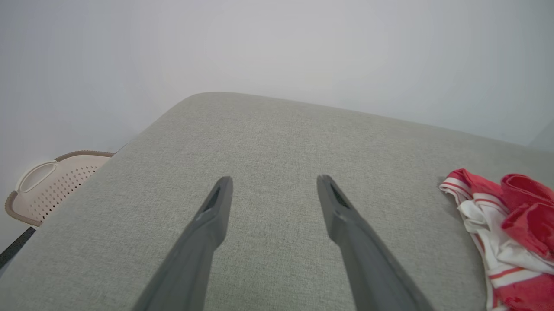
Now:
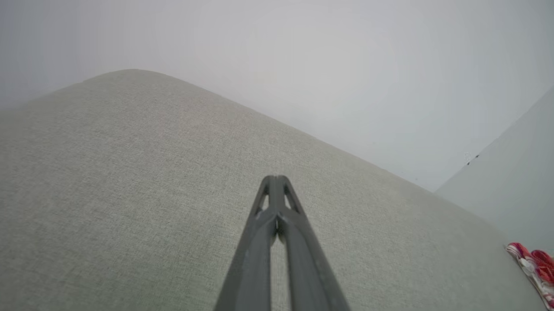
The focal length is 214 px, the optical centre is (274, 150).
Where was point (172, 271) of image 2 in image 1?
[275, 255]
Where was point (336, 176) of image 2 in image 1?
[405, 150]
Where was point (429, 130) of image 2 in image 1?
[508, 75]
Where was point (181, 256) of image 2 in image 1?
[280, 243]
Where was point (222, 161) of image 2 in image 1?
[291, 157]
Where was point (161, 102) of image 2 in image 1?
[226, 117]
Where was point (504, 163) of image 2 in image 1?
out of view
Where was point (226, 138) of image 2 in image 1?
[288, 136]
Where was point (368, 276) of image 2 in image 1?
[460, 244]
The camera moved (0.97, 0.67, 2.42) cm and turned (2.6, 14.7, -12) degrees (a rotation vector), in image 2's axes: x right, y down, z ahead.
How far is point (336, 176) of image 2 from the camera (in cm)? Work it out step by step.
In image 1: (405, 150)
Lens distortion: small
Without the rotation = (405, 150) rotated by (-2.6, -14.7, 12) degrees = (336, 178)
Parallax in y = 178 - 176 = 2 px, too small to triangulate
Estimated depth ≈ 36.5 cm
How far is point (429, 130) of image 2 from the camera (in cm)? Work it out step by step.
In image 1: (508, 75)
Lens distortion: too large to triangulate
Estimated depth ≈ 66.0 cm
